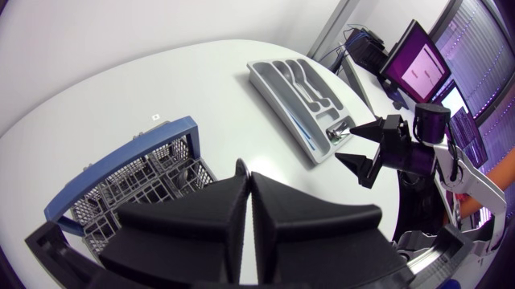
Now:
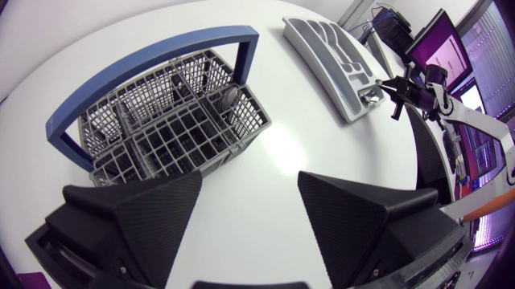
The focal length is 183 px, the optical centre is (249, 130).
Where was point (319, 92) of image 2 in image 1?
[286, 138]
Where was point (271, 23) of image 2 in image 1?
[237, 69]
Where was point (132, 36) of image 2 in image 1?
[105, 93]
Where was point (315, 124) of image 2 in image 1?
[281, 172]
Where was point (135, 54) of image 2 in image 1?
[96, 166]
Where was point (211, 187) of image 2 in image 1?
hidden
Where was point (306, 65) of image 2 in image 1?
[272, 110]
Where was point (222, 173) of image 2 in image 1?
hidden
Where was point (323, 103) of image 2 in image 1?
[290, 149]
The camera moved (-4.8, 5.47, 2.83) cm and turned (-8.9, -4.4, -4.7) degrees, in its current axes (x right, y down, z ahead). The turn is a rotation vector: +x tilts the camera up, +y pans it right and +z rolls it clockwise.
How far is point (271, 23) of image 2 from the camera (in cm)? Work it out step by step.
In image 1: (237, 69)
Lens distortion: too large to triangulate
Depth by eye ≈ 52.4 cm
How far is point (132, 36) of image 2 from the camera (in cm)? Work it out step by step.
In image 1: (105, 93)
Lens distortion: too large to triangulate
Depth by eye ≈ 36.2 cm
